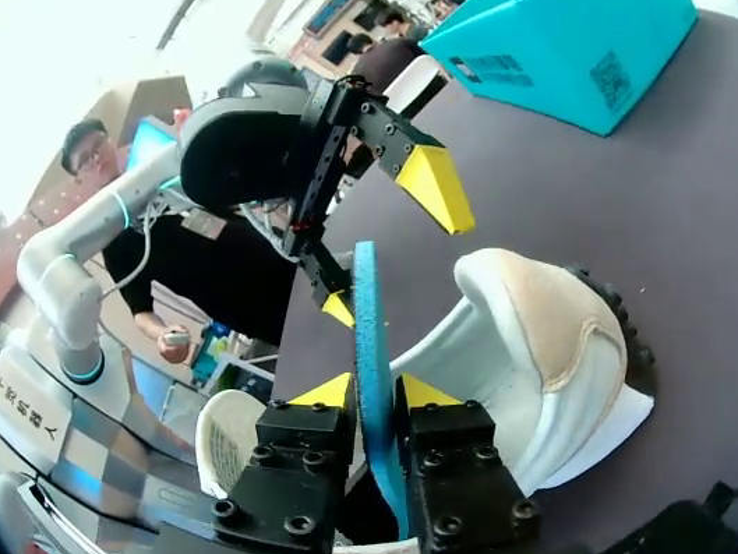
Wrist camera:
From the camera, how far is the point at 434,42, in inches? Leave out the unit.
12.8
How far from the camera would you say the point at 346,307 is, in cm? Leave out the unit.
18.3
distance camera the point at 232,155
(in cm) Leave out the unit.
14.6
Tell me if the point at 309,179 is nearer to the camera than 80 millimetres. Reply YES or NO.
NO
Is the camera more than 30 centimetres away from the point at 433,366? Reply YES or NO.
NO
